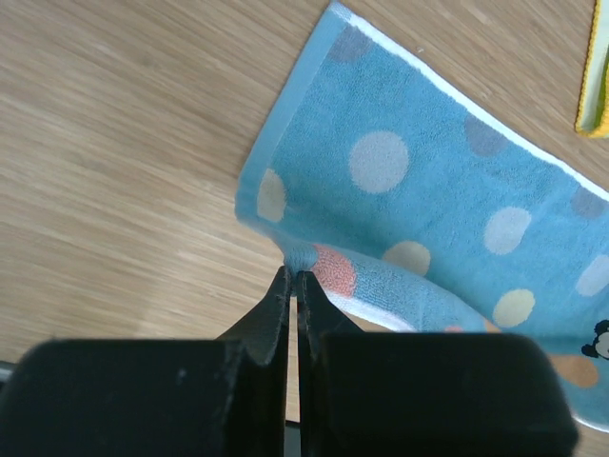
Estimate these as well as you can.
Query: If you measured from the camera, would the spot at pixel (352, 430) or the spot at pixel (221, 251) be closer?
Result: spot at pixel (352, 430)
Query: Please tell me the depth of the spot at pixel (428, 196) as seen from the camera. Answer in cm.
Result: 28.4
Query: depth from camera for the spot at pixel (33, 43)
Answer in cm.
Result: 19.3
Query: How far is the spot at pixel (546, 24) from me, looking through this camera, in cm?
Result: 25.8
Query: Is the spot at pixel (482, 114) at less than 20 cm from the camera? Yes or no?
Result: no
Query: distance camera the spot at pixel (336, 293)
Answer in cm.
Result: 16.5
